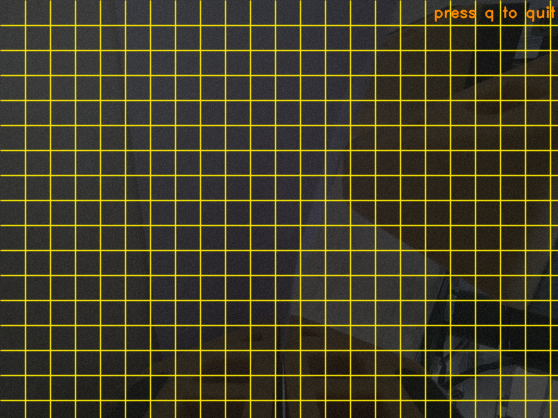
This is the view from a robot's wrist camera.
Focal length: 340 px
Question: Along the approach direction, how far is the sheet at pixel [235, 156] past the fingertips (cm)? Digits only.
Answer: 1.3

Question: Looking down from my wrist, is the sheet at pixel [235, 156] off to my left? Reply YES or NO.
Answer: YES

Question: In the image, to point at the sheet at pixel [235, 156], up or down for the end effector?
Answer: up

